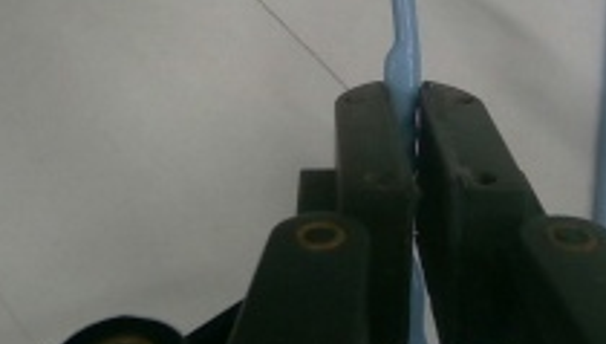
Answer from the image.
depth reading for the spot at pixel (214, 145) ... 6.0 in
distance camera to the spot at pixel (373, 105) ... 3.7 in
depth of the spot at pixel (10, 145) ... 6.2 in
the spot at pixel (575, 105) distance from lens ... 5.6 in
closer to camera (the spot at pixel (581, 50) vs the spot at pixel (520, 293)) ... The spot at pixel (520, 293)
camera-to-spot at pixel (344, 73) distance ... 5.9 in
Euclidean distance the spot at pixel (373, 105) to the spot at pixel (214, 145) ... 2.6 in
